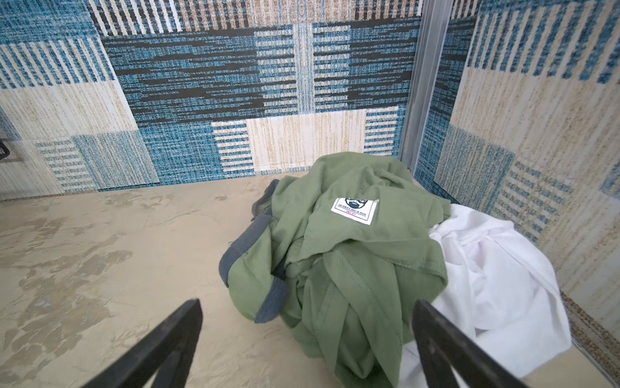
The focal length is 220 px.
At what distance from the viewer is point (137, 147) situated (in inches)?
17.73

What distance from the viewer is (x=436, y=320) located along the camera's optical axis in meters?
0.080

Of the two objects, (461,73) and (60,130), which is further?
(60,130)

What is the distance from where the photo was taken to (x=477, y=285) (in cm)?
17.8

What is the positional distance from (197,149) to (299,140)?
0.220 metres

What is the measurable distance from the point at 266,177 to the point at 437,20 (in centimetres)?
41.0

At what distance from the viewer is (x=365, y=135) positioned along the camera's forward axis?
0.489m

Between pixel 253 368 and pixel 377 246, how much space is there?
0.484ft

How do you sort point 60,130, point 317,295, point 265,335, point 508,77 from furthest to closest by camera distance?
point 60,130 → point 508,77 → point 265,335 → point 317,295

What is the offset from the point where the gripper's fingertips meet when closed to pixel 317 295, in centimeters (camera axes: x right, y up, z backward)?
(1.1, -3.5, -9.6)

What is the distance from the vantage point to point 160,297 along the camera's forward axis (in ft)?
0.823

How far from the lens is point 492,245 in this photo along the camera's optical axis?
21.4 cm

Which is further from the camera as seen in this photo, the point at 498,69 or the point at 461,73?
the point at 461,73

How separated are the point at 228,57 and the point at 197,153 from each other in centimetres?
19.3

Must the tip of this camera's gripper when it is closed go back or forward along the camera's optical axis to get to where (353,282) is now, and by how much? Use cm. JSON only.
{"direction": "forward", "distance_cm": 8.7}

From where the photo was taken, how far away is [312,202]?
250 millimetres

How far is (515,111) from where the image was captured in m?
0.275

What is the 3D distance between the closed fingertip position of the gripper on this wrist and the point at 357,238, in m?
0.096

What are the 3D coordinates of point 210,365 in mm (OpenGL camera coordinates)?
(-85, -145, -194)

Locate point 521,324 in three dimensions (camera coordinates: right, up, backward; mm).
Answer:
(175, -102, -177)

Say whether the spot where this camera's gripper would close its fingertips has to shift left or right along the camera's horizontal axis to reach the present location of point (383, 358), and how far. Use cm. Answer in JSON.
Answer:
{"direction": "right", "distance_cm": 5.5}

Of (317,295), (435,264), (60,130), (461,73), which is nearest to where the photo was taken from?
(435,264)

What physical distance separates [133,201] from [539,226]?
0.626 meters

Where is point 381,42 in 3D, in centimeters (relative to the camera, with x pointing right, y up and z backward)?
(13.9, 26.0, -40.6)

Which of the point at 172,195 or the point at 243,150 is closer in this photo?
the point at 172,195

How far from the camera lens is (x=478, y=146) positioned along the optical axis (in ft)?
1.097

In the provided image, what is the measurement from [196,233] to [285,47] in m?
0.337
